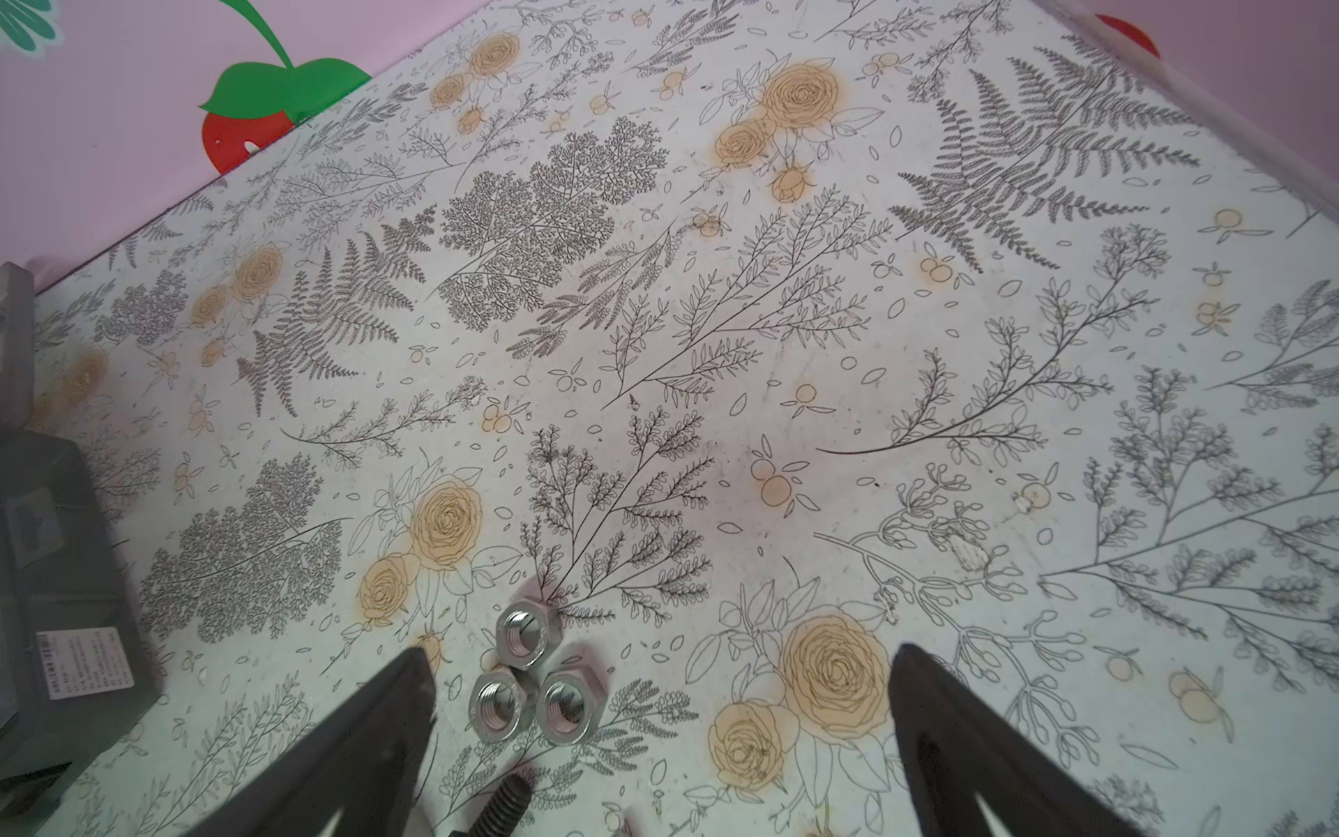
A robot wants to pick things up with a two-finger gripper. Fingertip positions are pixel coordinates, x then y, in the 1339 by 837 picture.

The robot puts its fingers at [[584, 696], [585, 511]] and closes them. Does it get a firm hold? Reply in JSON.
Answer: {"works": false, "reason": "finger_hits_object"}

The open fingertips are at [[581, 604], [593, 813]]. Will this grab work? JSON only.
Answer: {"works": true}

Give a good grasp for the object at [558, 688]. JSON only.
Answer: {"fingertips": [[566, 790], [586, 619]]}

